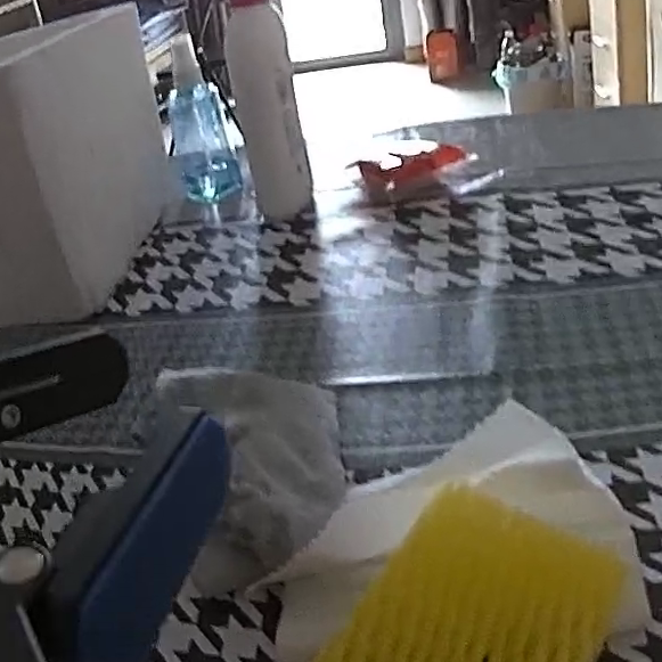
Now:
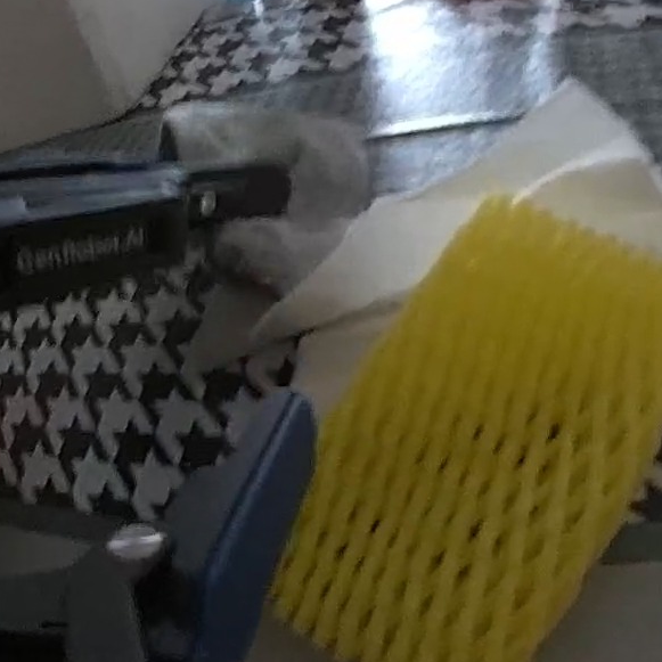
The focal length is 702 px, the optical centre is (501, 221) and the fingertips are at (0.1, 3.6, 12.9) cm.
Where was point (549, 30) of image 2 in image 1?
[491, 283]
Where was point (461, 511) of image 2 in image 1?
out of view
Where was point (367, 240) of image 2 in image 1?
[347, 523]
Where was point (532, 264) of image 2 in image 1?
[483, 544]
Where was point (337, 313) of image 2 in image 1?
[319, 567]
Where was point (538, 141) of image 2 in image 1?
[486, 443]
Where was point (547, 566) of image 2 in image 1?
out of view
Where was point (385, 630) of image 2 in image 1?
out of view
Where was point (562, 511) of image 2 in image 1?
out of view
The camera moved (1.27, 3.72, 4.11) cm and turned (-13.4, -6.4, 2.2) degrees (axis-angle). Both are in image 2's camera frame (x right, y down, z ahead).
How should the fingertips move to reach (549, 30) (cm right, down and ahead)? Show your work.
Match in image 1: (491, 283)
Lens distortion: too large to triangulate
Depth ≈ 33.0 cm
Right of the camera ≈ 2.3 cm
Down from the camera ≈ -9.3 cm
Offset = (right, down, depth) - fingertips = (2.3, -9.3, 33.0) - (0.1, 3.6, 12.9) = (2.2, -12.9, 20.1) cm
Between the fingers? no
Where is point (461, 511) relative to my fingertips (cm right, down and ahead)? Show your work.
Match in image 1: out of view, so can't triangulate
Depth ≈ 13.0 cm
Right of the camera ≈ -0.8 cm
Down from the camera ≈ 5.7 cm
Offset = (right, down, depth) - fingertips = (-0.8, 5.7, 13.0) - (0.1, 3.6, 12.9) = (-0.9, 2.1, 0.1) cm
Between the fingers? no
